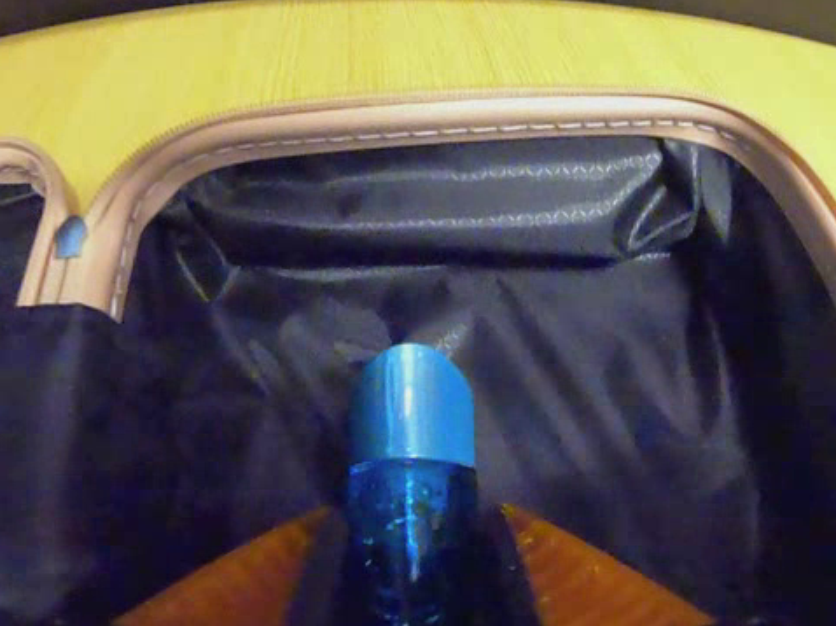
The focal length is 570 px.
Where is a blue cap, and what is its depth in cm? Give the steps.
Pixel: (413, 397)
Endpoints: (352, 405), (473, 405)
Apparent span = 473 - 352 = 121 px
True span ≈ 3.4 cm
Depth = focal length * true span / apparent span = 570 * 3.4 / 121 = 16.0 cm
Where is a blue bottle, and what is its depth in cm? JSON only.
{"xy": [413, 493], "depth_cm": 13.3}
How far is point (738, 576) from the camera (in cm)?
14.8
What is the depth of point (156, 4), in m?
0.31
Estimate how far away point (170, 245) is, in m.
0.16
